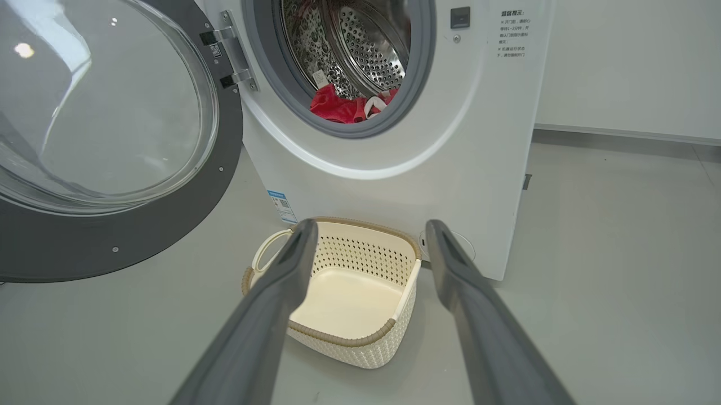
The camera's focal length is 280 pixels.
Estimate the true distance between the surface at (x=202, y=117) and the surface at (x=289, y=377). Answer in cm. Estimated: 46.4 centimeters.
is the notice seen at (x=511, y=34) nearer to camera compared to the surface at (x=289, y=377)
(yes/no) Yes
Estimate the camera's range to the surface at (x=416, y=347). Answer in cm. Roughly 48.5 centimeters.
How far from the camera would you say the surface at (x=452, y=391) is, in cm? I'd estimate 42.3 centimeters.
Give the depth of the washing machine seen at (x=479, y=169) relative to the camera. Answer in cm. Roughly 40.4 centimeters from the viewpoint.
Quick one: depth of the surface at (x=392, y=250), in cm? It's 54.3 centimeters away.
